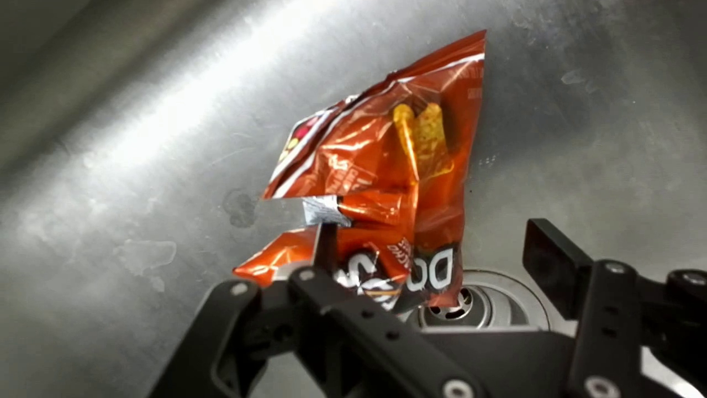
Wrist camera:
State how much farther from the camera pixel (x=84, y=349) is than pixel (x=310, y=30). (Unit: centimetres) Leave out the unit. 4.6
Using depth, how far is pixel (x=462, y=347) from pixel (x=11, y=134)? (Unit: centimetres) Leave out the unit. 24.7
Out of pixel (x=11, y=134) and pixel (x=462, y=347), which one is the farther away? pixel (x=11, y=134)
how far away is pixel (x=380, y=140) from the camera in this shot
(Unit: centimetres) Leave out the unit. 16.1
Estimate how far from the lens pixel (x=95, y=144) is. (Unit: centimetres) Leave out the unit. 21.9
